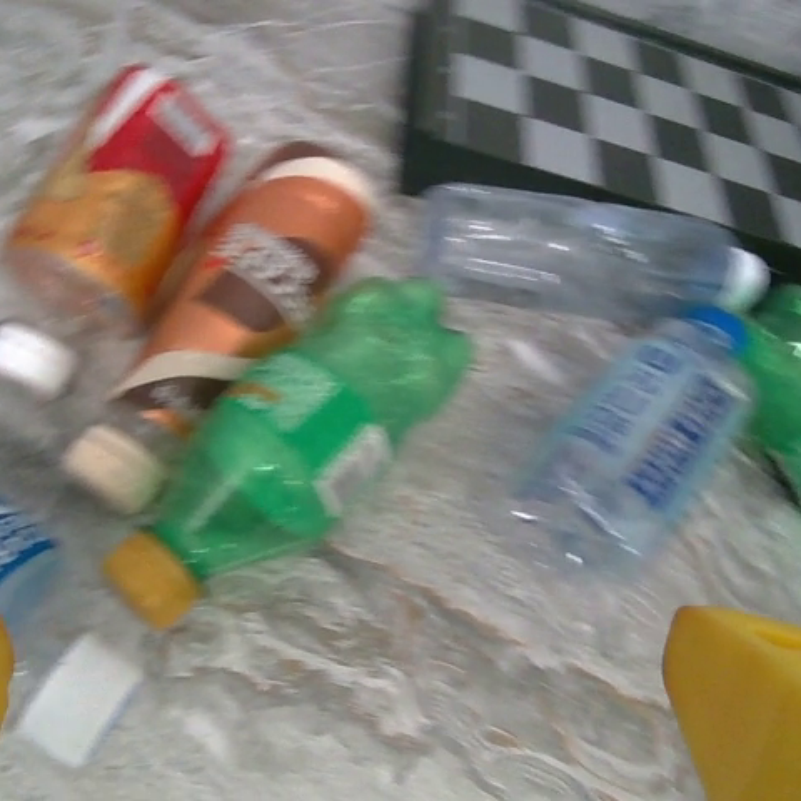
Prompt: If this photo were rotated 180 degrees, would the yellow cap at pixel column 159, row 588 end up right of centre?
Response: yes

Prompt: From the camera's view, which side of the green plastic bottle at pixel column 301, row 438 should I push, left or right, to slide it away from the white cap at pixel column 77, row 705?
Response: left

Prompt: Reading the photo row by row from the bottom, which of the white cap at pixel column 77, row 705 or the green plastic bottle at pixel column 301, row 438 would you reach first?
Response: the white cap

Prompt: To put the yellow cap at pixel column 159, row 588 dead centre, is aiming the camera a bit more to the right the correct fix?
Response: no

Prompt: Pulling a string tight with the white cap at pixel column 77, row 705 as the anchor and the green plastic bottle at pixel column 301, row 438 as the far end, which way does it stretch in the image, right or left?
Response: right

